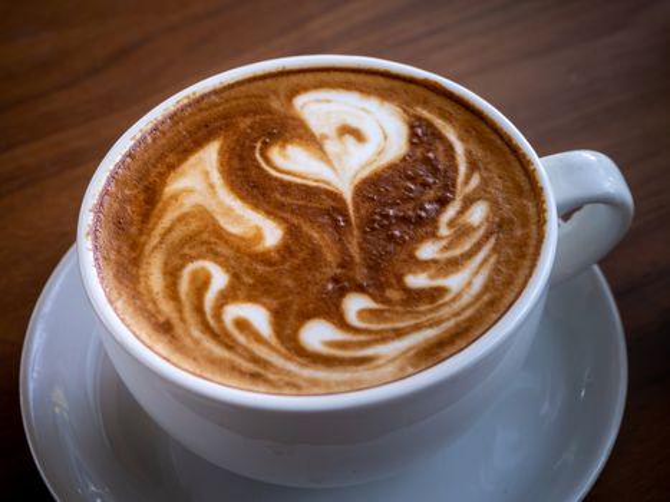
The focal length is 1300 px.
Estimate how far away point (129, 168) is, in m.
0.317
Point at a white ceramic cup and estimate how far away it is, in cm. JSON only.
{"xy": [375, 409], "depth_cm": 26.9}
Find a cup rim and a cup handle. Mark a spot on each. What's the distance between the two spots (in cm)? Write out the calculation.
Cup rim: pixel (313, 399), depth ≈ 26.9 cm
Cup handle: pixel (590, 208), depth ≈ 32.8 cm
Gap in the image plane ≈ 8.0 cm
Depth gap = 32.8 - 26.9 = 5.9 cm
Straight-line distance = √(gap in the image plane² + depth gap²) = √(8.0² + 5.9²) = 9.9 cm
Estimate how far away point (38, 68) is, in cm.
42.3
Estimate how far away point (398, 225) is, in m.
0.302
